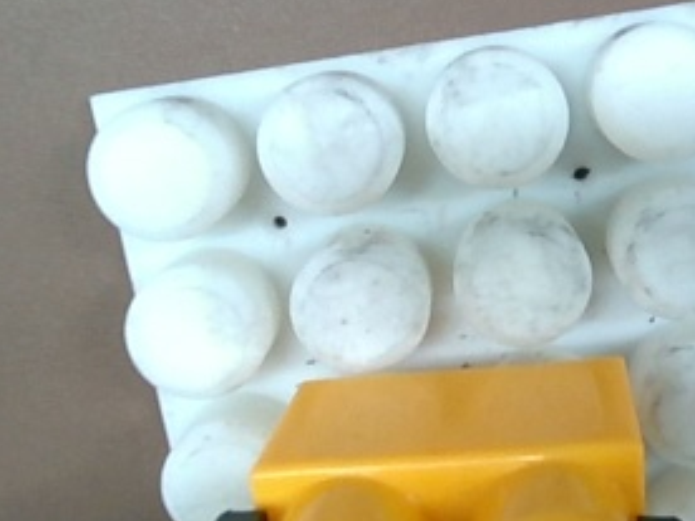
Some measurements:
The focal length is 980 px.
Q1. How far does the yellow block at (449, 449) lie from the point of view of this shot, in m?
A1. Approx. 0.157 meters

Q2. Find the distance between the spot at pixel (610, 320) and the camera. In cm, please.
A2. Approx. 19.9 centimeters

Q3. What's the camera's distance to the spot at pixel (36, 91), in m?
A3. Approx. 0.212 meters

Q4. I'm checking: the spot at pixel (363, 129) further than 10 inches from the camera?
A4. No

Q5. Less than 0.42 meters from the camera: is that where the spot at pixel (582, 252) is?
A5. Yes

